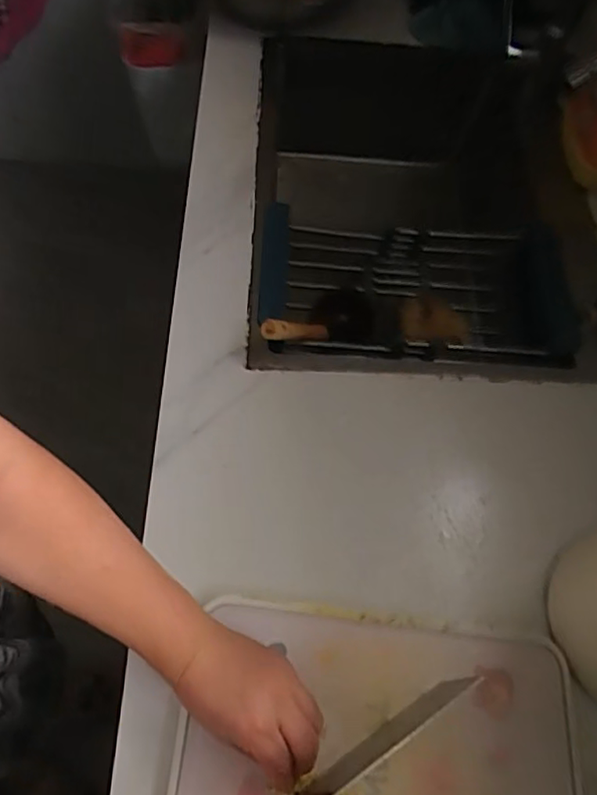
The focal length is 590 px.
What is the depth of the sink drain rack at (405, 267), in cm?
74.6
